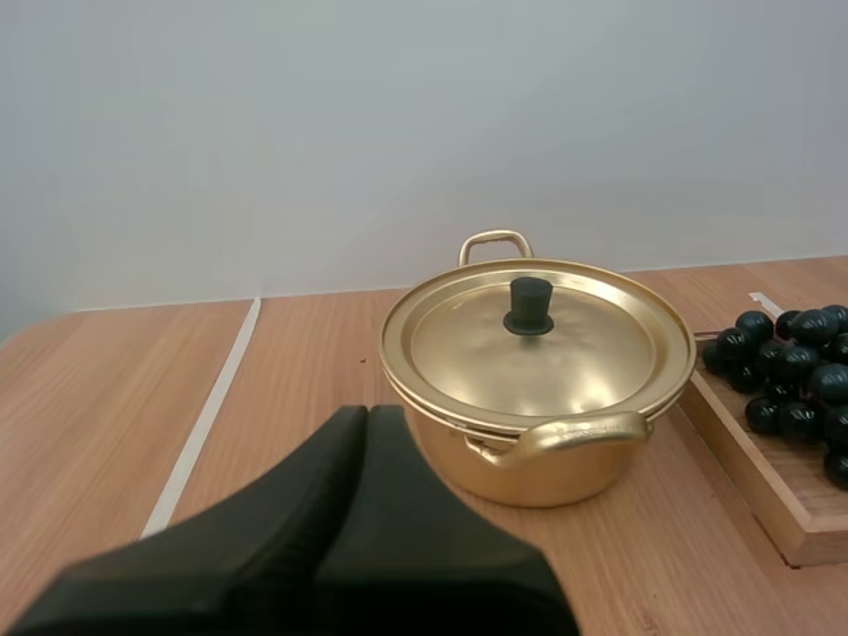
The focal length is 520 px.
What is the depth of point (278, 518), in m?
0.070
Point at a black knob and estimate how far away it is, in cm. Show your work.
Position in the image: (530, 304)
Opposite edges: (528, 277), (528, 335)
Size in pixels = 335 - 277 = 58 px
True size ≈ 3.2 cm
Distance from the camera = focal length × true size / size in pixels = 520 × 3.2 / 58 = 28.7 cm
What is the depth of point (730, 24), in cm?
40.1
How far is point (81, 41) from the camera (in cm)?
38.0
